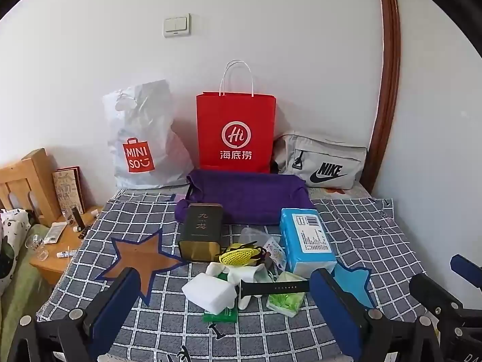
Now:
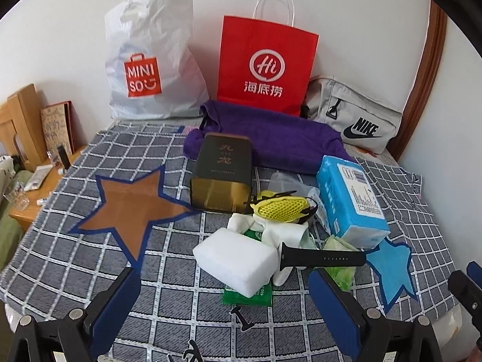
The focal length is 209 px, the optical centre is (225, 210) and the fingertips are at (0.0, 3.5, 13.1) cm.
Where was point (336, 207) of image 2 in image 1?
[289, 249]
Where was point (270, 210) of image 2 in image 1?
[229, 259]
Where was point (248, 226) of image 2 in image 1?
[221, 271]
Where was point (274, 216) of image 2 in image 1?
[232, 263]
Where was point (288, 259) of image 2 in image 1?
[246, 290]
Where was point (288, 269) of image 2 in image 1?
[247, 297]
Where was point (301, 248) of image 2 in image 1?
[256, 283]
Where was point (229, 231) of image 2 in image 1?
[205, 275]
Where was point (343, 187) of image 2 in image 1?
[294, 233]
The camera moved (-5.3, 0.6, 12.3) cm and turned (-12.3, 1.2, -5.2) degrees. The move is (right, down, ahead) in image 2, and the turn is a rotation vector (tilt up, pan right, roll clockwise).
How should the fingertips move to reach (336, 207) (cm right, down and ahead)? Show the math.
Match in image 1: (289, 249)
Lens distortion: too large to triangulate
Estimated depth ≈ 28.4 cm
Right of the camera ≈ 16.8 cm
Down from the camera ≈ -0.5 cm
Offset = (right, down, depth) - fingertips = (16.8, -0.5, 28.4) - (0.0, 3.5, 13.1) = (16.8, -4.0, 15.3) cm
Would the fingertips close on that exact spot? no
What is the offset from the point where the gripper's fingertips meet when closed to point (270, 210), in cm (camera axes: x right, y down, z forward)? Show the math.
Match in image 1: (229, 259)
Lens distortion: small
Without the rotation = (229, 259) rotated by (12.3, -1.2, 5.2) degrees = (222, 213)
Disparity in x = 222 - 270 = -48 px
Pixels from centre = 222 - 225 = -3 px
Depth = (focal length · move right - pixels from centre · move ahead) / disparity = (209 · (-5.3) - (-3) · 12.3) / (-48) = (-1107.7 - (-36.9)) / (-48) = -1070.8 / (-48) = 22.3 cm
Right of the camera = (x - centre x) · depth / focal length = (270 - 225) · 22.3 / 209 = 4.8 cm
Down from the camera = (y - centre y) · depth / focal length = (210 - 210) · 22.3 / 209 = 0.0 cm
Offset = (right, down, depth) - fingertips = (4.8, 0.0, 22.3) - (0.0, 3.5, 13.1) = (4.8, -3.5, 9.2) cm
Would the fingertips close on that exact spot? no
